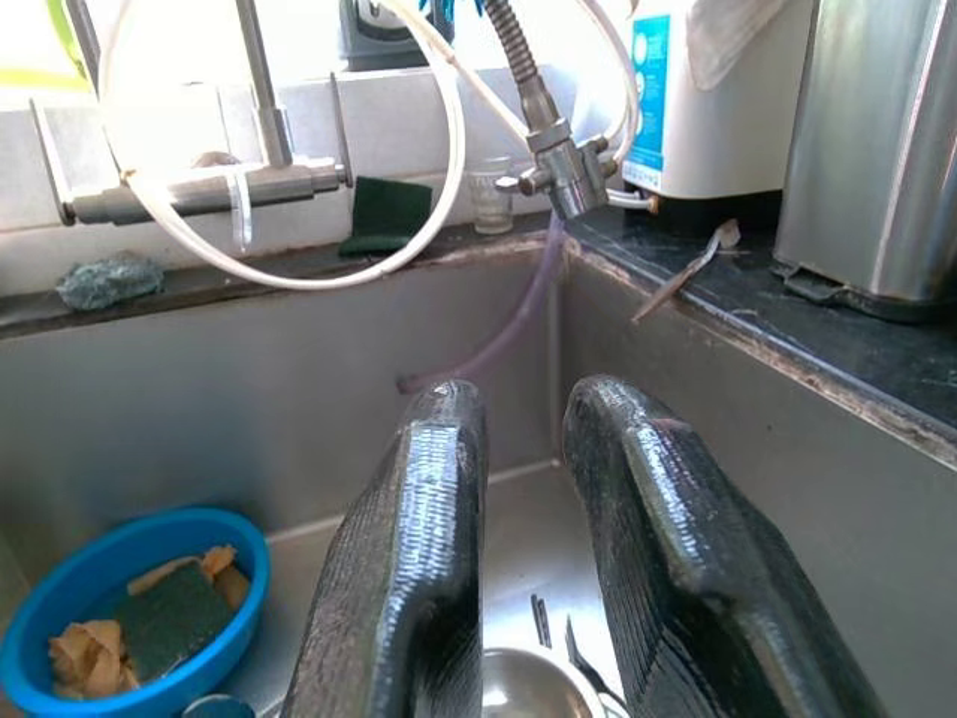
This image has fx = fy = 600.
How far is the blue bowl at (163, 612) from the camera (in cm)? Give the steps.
Actual size ≈ 16.1 cm
Edge pixels: (18, 612), (259, 612)
Apparent size = 259 - 18 = 241 px
Distance from the camera = focal length · actual size / apparent size = 600 · 16.1 / 241 = 40.1 cm
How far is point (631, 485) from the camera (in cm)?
7.0
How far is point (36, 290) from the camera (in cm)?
42.9
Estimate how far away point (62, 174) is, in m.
0.399
